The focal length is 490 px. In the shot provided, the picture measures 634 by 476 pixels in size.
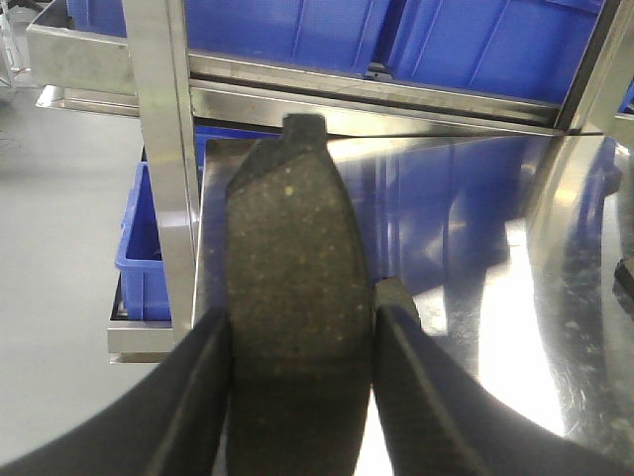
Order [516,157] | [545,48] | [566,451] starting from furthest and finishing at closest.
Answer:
[545,48] > [516,157] > [566,451]

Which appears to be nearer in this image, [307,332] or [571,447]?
[571,447]

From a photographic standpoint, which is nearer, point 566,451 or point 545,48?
point 566,451

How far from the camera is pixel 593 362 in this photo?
0.399 metres

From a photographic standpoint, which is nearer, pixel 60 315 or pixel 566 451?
pixel 566 451

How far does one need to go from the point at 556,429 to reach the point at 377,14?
0.603 m

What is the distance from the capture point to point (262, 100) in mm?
651

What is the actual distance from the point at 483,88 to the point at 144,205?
708 mm

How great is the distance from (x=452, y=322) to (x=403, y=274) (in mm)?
66

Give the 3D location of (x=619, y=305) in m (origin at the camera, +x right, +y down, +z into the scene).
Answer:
(0.290, 0.080, 0.451)

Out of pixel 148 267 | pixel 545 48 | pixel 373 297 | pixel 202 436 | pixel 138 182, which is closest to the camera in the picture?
pixel 202 436

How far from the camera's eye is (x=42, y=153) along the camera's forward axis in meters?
2.139

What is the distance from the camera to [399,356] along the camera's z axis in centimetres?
9.6

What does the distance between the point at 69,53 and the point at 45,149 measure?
1769 mm

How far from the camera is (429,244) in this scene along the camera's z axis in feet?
1.665

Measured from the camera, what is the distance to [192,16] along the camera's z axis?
0.704 m

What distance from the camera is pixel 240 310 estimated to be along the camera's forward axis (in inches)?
4.17

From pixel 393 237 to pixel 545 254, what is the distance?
0.155 meters

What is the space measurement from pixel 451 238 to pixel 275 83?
33.3cm

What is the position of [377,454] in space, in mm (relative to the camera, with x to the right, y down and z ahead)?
(49, 155, 323)

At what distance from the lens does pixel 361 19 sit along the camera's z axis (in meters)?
0.737

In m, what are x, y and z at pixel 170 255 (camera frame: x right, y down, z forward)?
(-0.208, 0.058, 0.768)

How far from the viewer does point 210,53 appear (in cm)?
66.6
